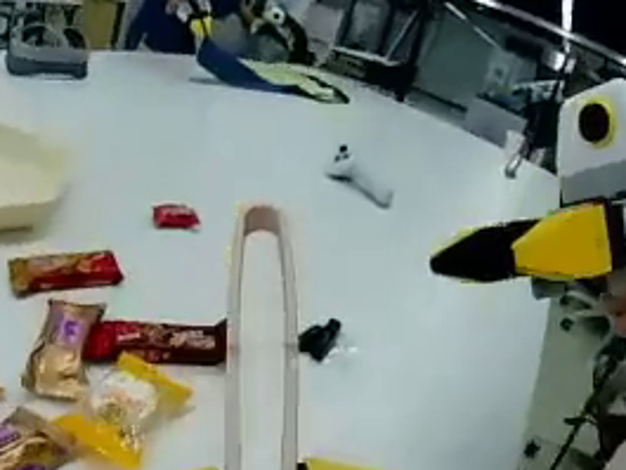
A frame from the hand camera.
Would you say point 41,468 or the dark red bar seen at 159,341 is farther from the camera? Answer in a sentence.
Of point 41,468 and the dark red bar seen at 159,341, the camera is farther from the dark red bar seen at 159,341.

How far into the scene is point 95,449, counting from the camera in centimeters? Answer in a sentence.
In this image, the depth of point 95,449 is roughly 20.8 cm.

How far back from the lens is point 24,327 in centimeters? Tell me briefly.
Measured from the camera, point 24,327 is 27.3 cm away.

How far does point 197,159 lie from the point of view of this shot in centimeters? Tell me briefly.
The camera sees point 197,159 at a depth of 64.1 cm.

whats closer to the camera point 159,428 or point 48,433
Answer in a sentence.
Of point 159,428 and point 48,433, the lower depth value goes to point 48,433.

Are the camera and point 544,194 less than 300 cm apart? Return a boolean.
true

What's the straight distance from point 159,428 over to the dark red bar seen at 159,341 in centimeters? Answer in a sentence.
distance from point 159,428 to the dark red bar seen at 159,341 is roughly 6.0 cm

